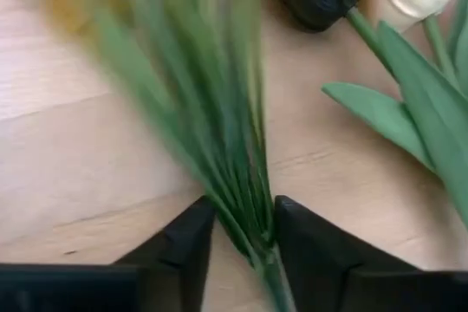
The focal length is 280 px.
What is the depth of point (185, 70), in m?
0.111
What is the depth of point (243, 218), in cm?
10.3
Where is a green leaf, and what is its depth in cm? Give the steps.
Pixel: (373, 107)
Endpoints: (377, 130), (398, 101)
Size in the image = √((398 - 377)² + (130 - 101)²) = 36 px
Real size ≈ 1.3 cm
Distance from the camera = focal length × real size / size in the image = 280 × 1.3 / 36 = 10.1 cm
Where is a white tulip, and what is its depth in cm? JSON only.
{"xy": [400, 12], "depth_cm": 10.8}
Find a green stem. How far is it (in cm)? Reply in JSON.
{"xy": [432, 29], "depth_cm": 11.5}
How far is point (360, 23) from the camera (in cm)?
10.9
